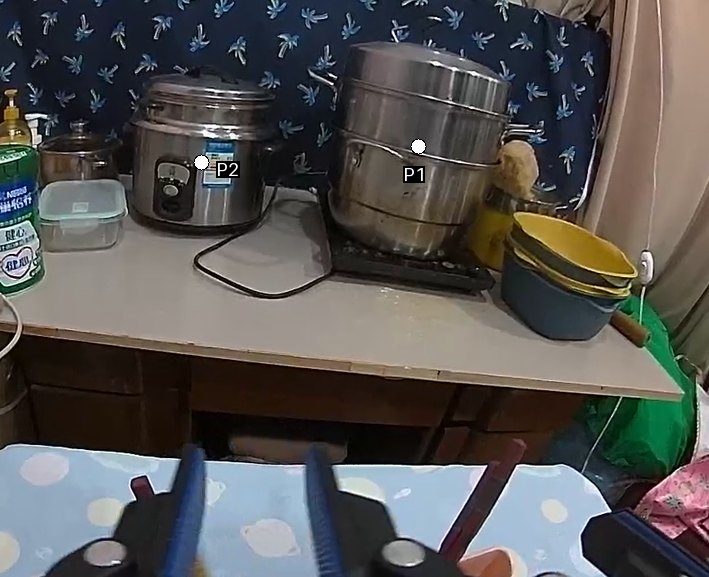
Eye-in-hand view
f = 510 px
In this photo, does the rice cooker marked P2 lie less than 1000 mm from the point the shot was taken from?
yep
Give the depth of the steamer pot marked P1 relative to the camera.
About 724 mm.
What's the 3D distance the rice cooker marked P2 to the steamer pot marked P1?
It's about 340 mm.
